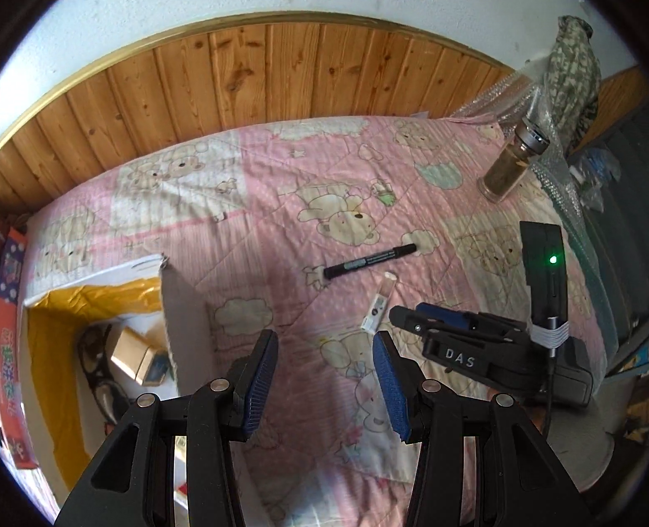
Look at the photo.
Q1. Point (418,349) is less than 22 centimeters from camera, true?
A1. Nope.

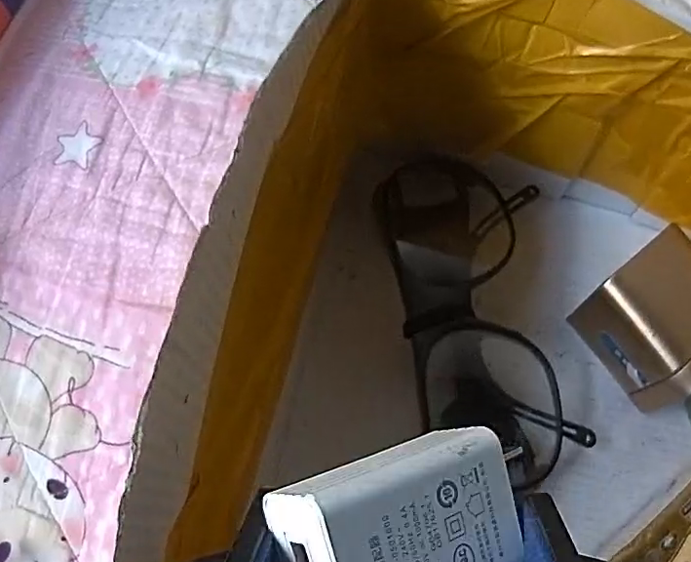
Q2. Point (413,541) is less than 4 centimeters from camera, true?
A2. Nope.

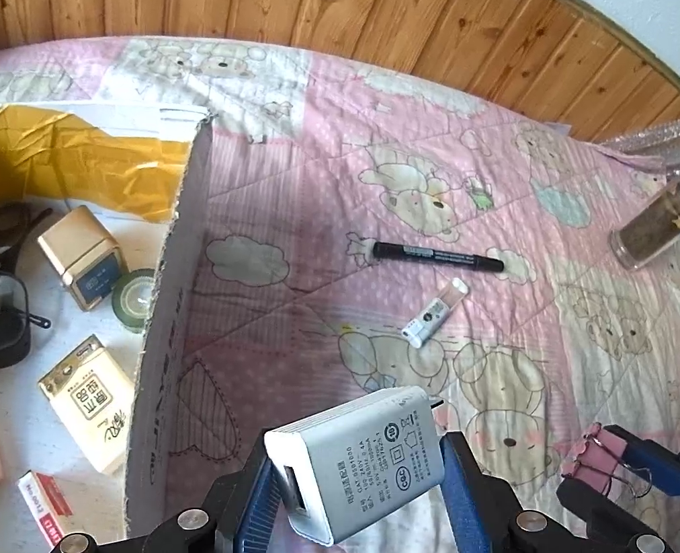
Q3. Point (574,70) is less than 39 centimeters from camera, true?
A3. Nope.

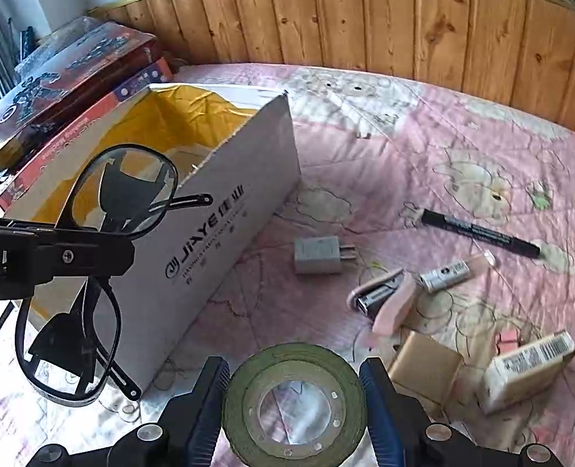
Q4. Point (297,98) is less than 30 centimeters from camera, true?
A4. Nope.

